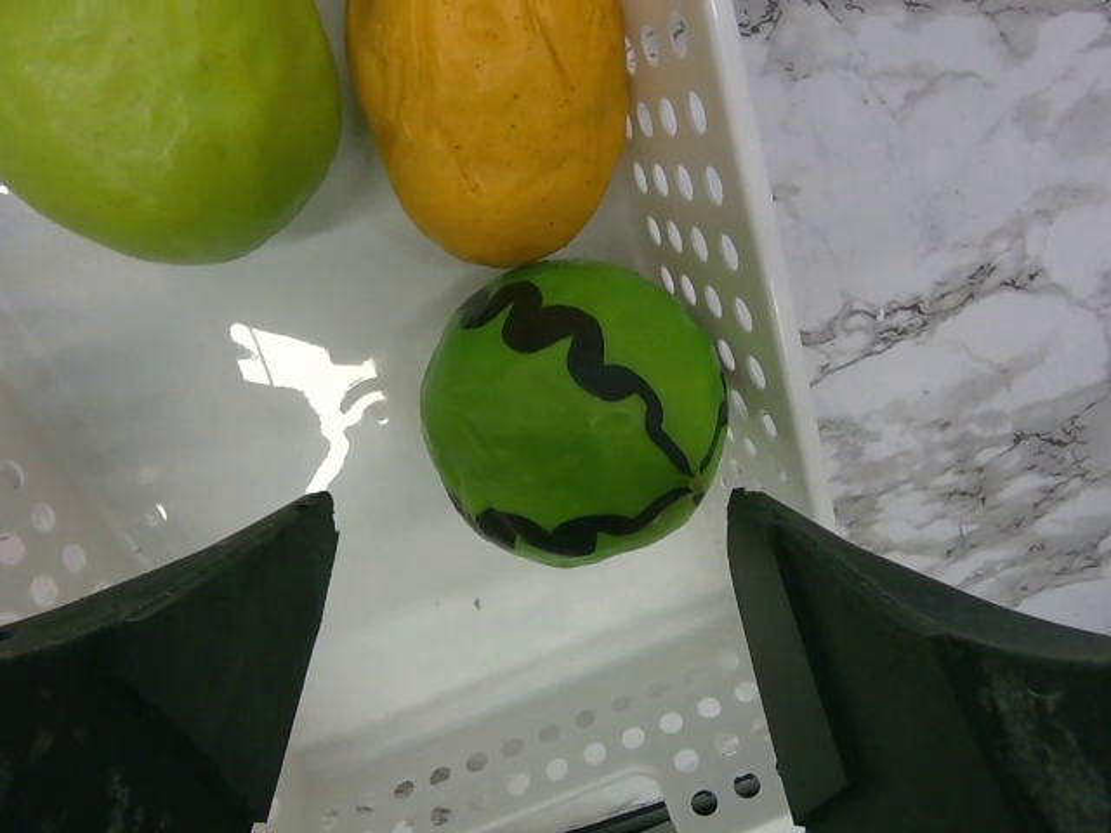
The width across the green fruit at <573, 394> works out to 2.8 inches.
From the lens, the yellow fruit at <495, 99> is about 5.5 inches away.
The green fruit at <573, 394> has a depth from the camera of 5.8 inches.
